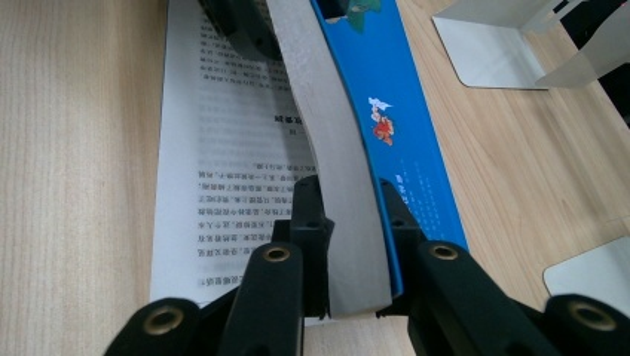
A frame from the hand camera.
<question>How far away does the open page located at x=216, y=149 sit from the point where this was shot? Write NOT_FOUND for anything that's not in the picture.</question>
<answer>19.0 cm</answer>
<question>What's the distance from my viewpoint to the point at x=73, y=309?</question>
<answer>13.9 cm</answer>
